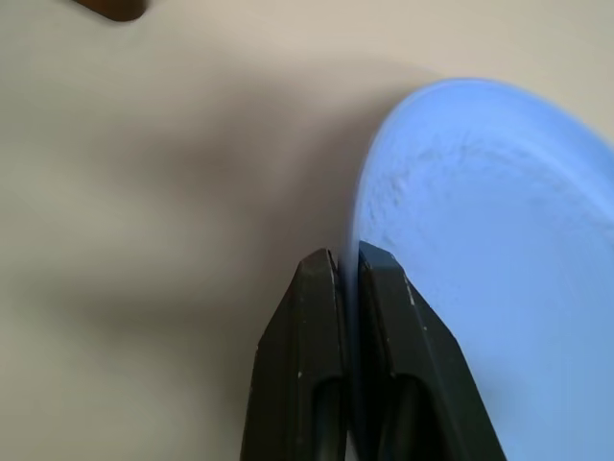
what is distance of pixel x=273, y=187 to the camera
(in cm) around 12.9 cm
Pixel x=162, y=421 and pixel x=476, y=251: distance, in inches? around 4.5 in
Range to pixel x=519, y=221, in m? around 0.156 m
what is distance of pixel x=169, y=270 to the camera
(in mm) around 109 mm
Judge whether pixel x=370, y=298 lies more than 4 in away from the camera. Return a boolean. false
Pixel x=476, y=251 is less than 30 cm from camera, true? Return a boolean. true
